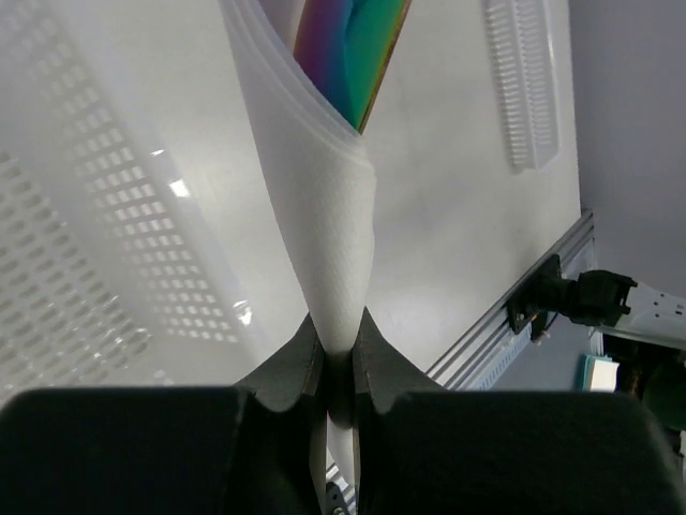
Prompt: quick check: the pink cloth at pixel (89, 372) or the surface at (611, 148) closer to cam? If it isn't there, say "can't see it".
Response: can't see it

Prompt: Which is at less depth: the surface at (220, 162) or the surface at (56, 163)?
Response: The surface at (56, 163)

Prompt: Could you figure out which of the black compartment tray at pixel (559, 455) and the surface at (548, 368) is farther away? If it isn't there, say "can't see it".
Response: can't see it

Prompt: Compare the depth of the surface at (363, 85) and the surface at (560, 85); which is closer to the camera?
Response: The surface at (363, 85)

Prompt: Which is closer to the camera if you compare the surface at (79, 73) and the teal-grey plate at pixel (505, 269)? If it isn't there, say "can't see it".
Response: can't see it

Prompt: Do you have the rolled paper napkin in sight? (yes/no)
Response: Yes

